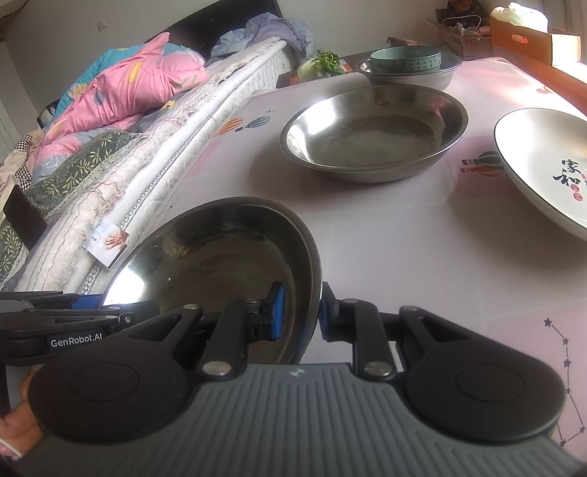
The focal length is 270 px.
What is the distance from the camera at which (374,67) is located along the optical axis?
34.9cm

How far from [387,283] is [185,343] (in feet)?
0.432

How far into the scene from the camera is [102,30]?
56.89 inches

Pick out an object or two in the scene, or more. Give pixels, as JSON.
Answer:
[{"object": "teal bowl", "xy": [405, 59]}, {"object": "white plate", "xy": [543, 165]}]

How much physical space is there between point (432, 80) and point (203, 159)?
1.141 feet

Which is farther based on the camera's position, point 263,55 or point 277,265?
point 263,55

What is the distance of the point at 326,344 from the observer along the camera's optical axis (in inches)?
5.73

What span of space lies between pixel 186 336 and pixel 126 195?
395 millimetres

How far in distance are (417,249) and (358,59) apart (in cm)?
78.8

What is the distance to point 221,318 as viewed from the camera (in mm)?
80

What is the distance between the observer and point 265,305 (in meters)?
0.104

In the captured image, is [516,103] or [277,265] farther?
[516,103]

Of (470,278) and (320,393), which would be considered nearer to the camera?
(320,393)

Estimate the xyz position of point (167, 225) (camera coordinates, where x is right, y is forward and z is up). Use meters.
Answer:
(-0.103, 0.201, -0.001)

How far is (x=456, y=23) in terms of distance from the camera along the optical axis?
108.7 cm

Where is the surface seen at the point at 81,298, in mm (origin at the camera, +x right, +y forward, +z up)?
(-181, 171, -63)

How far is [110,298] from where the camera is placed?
6.81 inches

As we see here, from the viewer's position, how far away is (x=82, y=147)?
43.8cm
